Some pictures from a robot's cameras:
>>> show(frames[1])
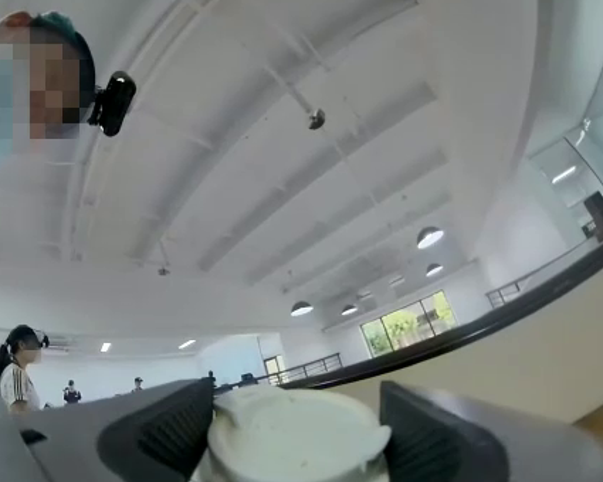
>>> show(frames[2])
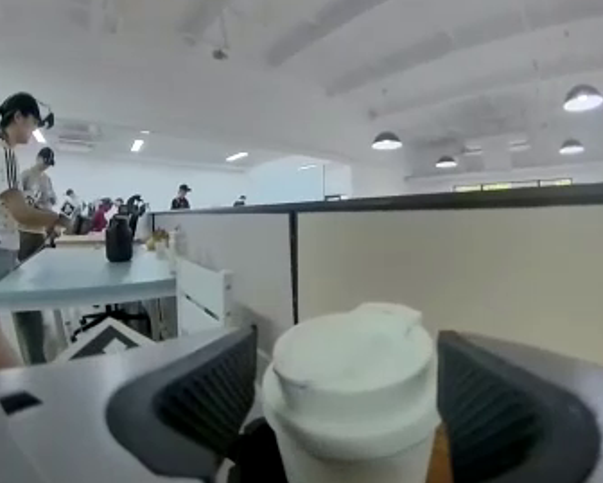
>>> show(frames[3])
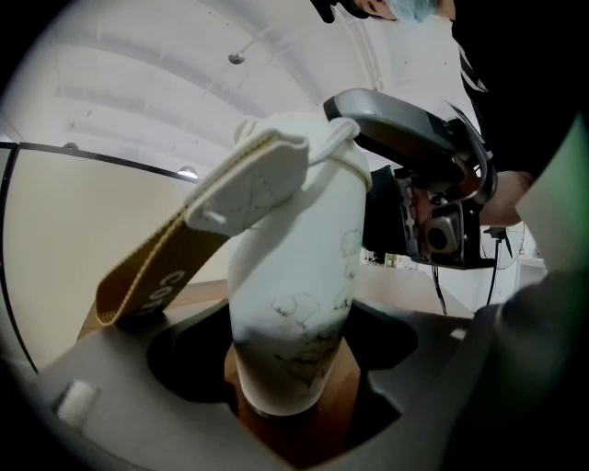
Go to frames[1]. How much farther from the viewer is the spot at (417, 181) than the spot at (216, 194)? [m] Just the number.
0.67
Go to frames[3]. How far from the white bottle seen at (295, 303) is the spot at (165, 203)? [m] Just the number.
0.37
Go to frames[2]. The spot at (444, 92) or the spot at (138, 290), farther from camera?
spot at (444, 92)
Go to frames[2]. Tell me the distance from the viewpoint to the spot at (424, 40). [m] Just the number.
3.05
